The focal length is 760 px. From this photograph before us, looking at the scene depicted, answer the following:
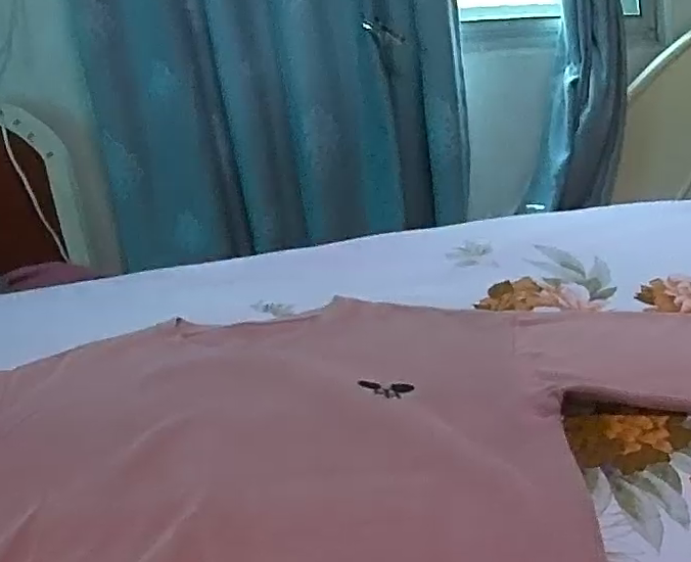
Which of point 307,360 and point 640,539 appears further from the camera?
point 307,360

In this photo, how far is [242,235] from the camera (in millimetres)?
1714

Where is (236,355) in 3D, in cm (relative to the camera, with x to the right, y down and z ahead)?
(-9.5, 6.4, 65.9)

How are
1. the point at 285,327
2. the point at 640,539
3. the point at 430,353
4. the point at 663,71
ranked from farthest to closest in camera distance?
1. the point at 663,71
2. the point at 285,327
3. the point at 430,353
4. the point at 640,539

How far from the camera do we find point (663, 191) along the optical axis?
163.4 cm

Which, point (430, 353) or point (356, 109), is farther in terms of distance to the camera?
point (356, 109)

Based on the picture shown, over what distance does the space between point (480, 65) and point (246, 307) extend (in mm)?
1068

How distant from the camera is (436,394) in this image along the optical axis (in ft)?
1.84

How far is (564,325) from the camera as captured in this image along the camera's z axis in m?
0.65

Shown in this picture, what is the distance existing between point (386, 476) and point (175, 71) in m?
1.31

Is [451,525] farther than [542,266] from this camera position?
No

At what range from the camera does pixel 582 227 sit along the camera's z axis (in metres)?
0.85

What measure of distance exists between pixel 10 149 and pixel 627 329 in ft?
5.00

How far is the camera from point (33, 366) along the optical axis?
701 mm

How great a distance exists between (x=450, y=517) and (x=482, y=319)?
28.0 centimetres

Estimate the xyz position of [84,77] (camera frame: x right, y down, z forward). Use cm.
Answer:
(-60.0, -49.9, 167.8)

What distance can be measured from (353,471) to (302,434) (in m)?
0.06

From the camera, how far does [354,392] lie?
0.57 meters

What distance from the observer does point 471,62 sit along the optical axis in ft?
5.30

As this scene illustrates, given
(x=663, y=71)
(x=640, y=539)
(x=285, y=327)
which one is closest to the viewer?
(x=640, y=539)

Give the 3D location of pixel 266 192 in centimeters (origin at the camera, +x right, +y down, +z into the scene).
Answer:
(-17.3, -19.8, 167.2)

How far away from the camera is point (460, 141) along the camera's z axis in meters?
1.56

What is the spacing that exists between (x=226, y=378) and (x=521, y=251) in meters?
0.35
